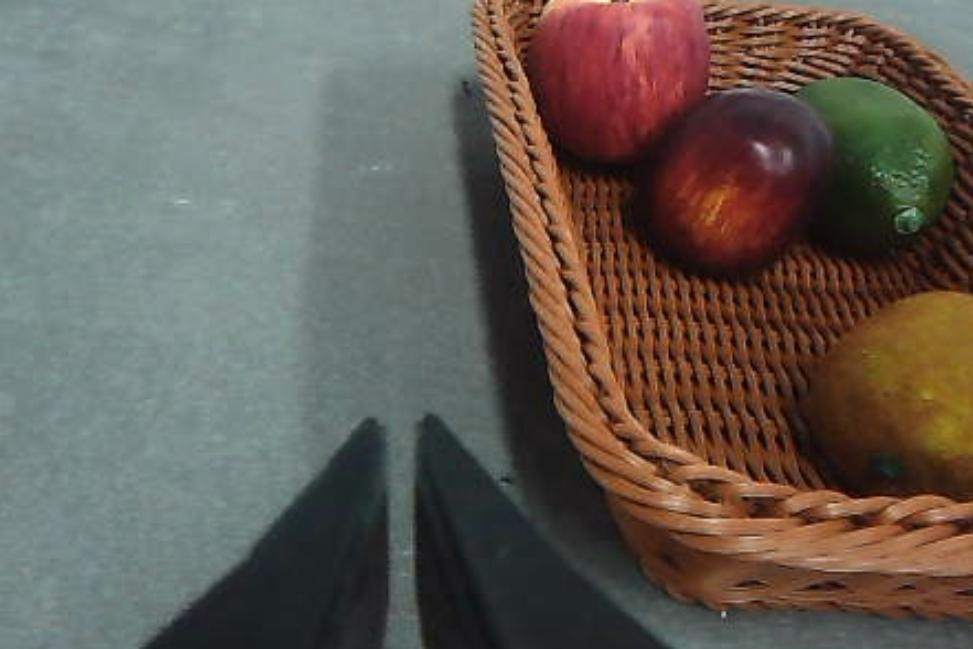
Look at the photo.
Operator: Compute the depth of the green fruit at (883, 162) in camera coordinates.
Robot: I'd estimate 35.0 centimeters.
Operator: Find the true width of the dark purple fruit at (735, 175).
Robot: 7.0 centimeters
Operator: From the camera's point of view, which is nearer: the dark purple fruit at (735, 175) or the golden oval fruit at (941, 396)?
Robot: The golden oval fruit is closest.
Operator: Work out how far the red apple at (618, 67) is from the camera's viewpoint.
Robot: Maybe 37.0 centimeters.
